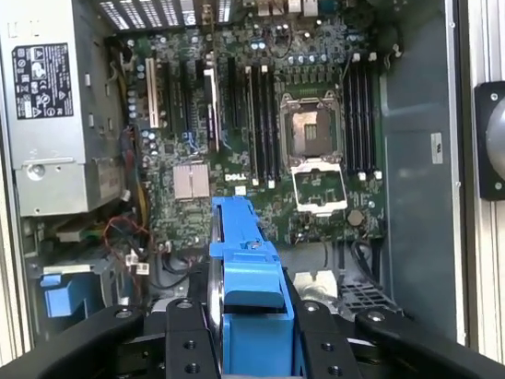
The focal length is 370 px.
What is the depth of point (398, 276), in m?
0.462
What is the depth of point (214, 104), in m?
0.400
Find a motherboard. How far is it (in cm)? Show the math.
Position in the image: (258, 107)
Edges: (138, 133), (379, 115)
Apparent span = √((379 - 138)² + (133 - 115)²) = 242 px
True span ≈ 31.1 cm
Distance = focal length · true span / apparent span = 370 · 31.1 / 242 = 47.5 cm
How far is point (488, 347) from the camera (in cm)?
50.8
